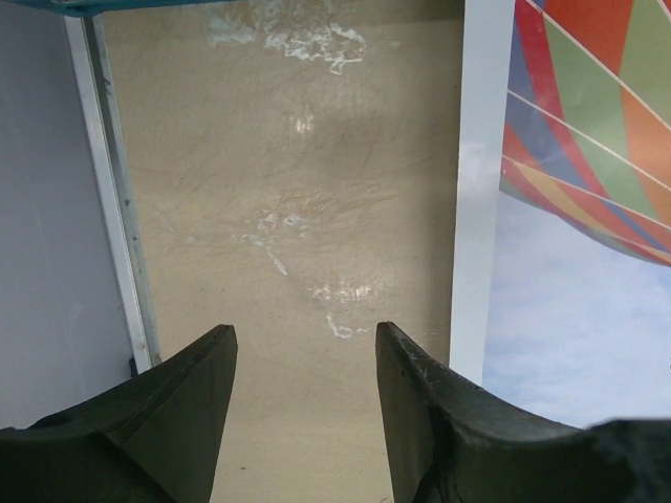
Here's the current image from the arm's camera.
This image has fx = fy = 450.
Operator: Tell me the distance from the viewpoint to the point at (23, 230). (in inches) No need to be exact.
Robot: 9 in
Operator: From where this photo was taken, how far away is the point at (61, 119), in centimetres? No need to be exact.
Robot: 23 cm
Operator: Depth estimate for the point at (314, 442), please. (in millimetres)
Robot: 279 mm
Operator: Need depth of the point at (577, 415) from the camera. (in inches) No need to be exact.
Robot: 9 in
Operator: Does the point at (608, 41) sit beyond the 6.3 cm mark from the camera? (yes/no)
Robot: yes
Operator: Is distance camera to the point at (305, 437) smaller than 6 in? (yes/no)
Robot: no
